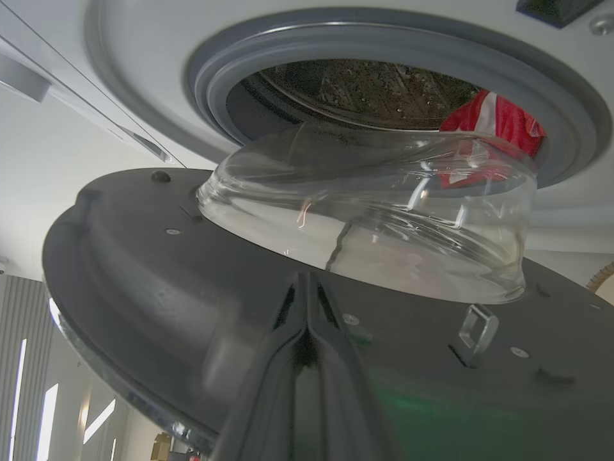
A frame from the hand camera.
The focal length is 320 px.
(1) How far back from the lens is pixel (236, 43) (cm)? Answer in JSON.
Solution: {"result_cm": 15.7}
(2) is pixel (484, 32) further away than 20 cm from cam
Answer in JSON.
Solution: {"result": false}
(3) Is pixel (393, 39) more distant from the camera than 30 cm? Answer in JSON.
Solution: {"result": false}
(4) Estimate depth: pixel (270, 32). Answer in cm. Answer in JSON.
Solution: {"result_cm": 14.3}
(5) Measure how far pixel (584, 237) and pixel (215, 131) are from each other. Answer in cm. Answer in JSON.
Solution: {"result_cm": 46.4}
